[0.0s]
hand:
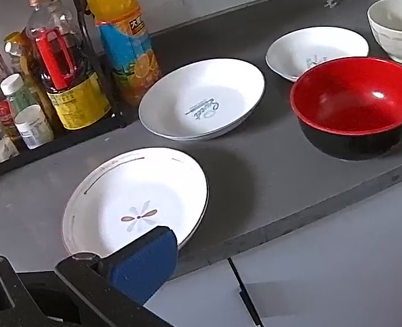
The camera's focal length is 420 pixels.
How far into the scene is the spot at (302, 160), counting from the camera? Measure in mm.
567 mm
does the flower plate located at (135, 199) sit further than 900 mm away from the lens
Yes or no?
no
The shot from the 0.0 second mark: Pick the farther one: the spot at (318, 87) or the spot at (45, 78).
the spot at (45, 78)
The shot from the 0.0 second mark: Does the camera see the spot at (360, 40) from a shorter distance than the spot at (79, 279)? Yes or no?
no
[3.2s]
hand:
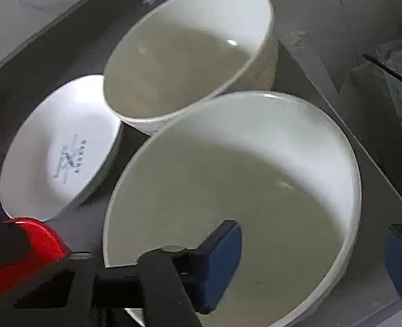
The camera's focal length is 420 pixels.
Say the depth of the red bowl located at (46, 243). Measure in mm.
292 mm
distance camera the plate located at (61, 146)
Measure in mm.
468 mm
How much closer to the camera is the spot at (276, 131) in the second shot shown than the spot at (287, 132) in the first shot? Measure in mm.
347 mm
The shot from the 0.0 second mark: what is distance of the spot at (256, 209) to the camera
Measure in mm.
532 mm
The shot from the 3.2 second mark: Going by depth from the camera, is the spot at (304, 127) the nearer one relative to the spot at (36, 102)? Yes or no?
yes
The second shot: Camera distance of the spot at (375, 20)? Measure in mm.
732 mm
